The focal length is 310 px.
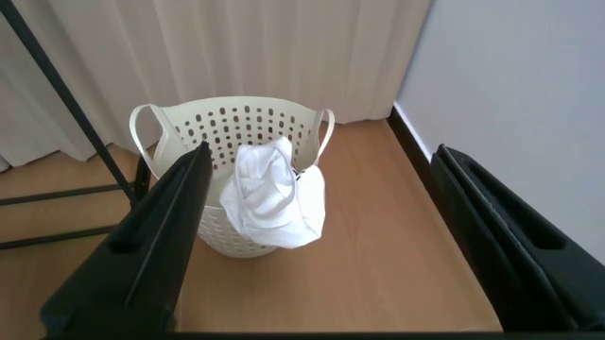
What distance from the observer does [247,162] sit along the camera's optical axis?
0.678 m

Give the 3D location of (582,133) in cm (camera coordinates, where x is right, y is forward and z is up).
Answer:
(54.0, 58.4, 7.1)

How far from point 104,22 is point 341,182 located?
85.0 centimetres

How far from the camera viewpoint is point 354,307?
0.821m

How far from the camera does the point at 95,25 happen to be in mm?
800

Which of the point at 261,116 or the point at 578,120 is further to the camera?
the point at 261,116

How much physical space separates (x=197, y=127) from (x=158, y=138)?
0.360 metres

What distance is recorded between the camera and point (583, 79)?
572mm

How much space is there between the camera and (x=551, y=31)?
2.022ft

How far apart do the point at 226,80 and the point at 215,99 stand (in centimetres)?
17.1

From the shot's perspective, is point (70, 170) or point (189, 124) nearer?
point (189, 124)

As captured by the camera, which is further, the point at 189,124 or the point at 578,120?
the point at 189,124

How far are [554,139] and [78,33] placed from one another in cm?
115.3

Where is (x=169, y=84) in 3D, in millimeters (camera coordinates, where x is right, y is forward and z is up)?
(-412, 956, 269)

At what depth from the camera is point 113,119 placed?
1001 millimetres

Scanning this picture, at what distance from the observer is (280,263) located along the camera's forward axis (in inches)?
34.99

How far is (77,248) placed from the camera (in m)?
0.891

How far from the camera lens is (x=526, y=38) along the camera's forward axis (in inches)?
26.35

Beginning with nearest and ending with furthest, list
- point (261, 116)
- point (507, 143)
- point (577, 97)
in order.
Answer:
point (577, 97) → point (507, 143) → point (261, 116)

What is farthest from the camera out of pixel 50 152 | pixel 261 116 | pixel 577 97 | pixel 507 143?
pixel 50 152

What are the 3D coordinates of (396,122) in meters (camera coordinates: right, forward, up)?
(0.384, 1.240, 0.195)

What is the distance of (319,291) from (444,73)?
0.749m

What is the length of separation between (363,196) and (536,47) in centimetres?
61.2
